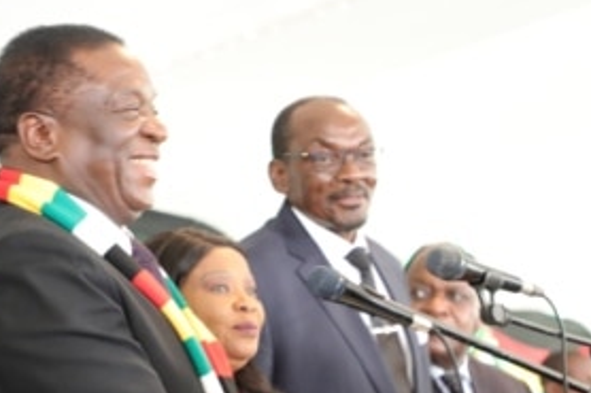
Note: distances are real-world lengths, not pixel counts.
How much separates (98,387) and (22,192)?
0.57m

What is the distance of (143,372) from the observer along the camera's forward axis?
3202 mm

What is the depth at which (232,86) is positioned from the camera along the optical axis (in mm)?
7523

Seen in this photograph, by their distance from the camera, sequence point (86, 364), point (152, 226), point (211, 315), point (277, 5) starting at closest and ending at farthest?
1. point (86, 364)
2. point (211, 315)
3. point (277, 5)
4. point (152, 226)

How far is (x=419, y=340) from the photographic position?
5.30 meters

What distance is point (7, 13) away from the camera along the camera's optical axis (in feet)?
20.6

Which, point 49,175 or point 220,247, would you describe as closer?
point 49,175

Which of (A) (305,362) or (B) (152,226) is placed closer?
(A) (305,362)

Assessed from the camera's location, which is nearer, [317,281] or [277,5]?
[317,281]

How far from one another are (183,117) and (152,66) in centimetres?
67

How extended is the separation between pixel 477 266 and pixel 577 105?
481 centimetres

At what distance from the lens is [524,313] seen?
10.1m

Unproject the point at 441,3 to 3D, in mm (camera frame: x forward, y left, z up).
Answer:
(7305, -666, 883)

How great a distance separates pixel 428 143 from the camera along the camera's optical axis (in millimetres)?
8557

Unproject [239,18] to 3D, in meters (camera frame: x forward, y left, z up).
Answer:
(6.97, 0.24, 0.78)

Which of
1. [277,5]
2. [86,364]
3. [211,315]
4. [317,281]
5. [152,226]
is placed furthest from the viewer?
[152,226]

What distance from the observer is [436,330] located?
395cm

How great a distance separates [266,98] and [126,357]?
4.59 meters

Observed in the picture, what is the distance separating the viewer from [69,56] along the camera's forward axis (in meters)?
3.69

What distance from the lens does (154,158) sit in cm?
372

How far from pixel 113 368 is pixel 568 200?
21.5ft

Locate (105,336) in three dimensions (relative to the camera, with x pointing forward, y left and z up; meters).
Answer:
(3.21, 0.38, -0.28)

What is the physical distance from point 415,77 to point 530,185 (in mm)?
1604
